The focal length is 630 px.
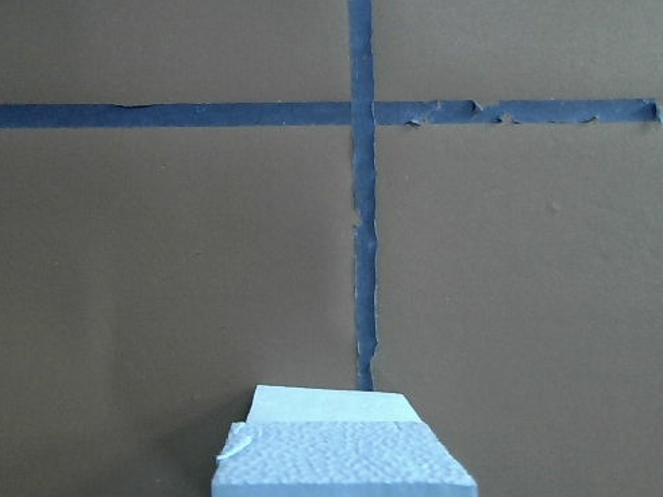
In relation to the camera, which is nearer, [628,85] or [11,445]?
[11,445]

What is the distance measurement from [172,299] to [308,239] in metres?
0.061

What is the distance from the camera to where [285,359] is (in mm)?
259

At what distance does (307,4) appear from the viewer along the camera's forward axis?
0.861 feet

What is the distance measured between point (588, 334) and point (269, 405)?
136 millimetres

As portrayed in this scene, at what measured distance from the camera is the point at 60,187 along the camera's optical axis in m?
0.254

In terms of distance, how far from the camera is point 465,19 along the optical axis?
0.267 m

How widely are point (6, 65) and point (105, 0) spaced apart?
4.9 cm

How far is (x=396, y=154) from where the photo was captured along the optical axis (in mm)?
264

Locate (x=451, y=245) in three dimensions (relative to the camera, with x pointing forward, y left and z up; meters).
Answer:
(0.265, -0.050, 0.001)

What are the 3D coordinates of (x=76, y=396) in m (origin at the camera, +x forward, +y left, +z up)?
(0.253, 0.103, -0.060)

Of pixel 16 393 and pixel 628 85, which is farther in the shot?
pixel 628 85

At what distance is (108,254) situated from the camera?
25.5 centimetres

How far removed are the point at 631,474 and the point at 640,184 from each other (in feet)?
0.398

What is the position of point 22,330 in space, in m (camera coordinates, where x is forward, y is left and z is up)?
(0.252, 0.126, -0.033)

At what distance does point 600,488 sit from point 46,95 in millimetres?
281

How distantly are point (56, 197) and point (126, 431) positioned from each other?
99mm

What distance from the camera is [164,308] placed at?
25.6cm

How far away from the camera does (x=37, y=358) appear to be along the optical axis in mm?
252

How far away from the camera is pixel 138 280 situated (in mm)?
256
